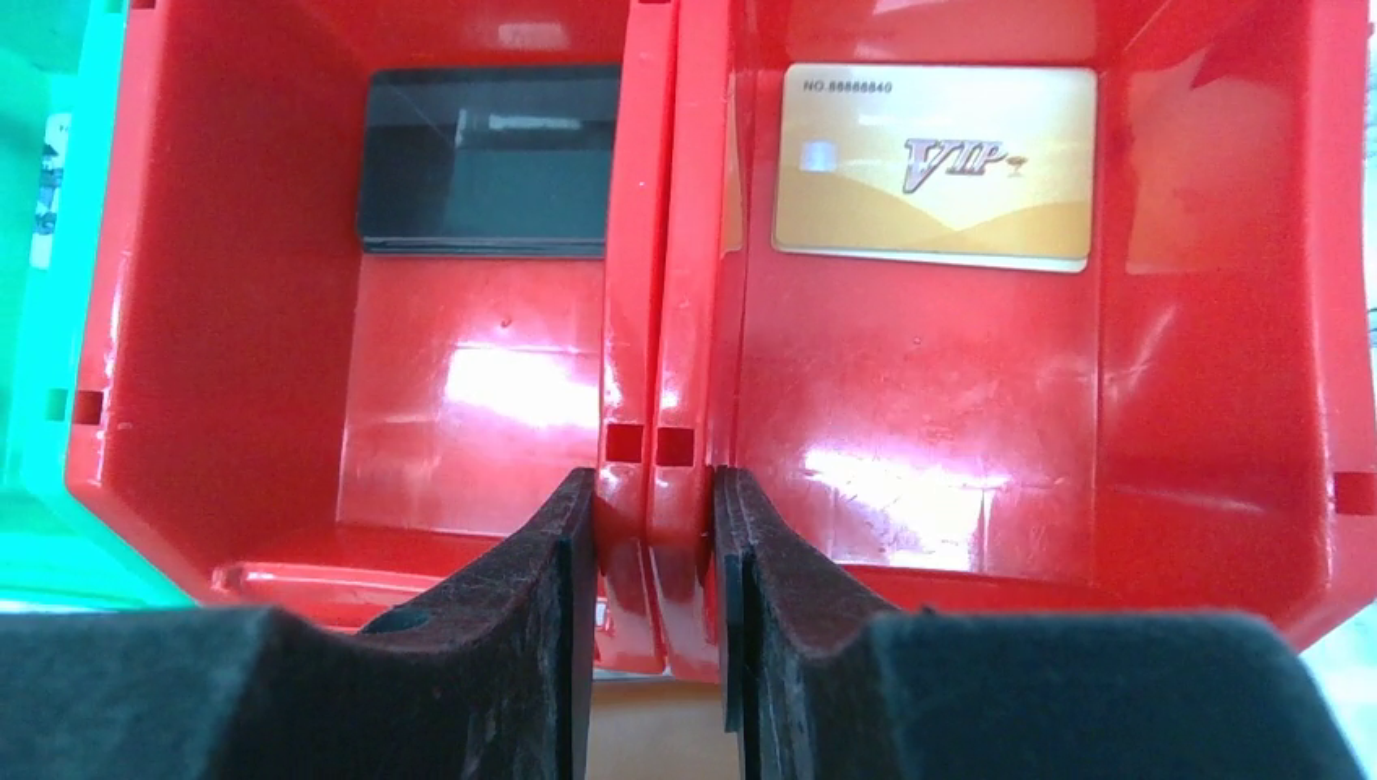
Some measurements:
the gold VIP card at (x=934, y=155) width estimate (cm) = 5.6
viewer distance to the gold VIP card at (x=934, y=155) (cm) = 20.1
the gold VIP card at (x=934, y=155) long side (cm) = 8.8
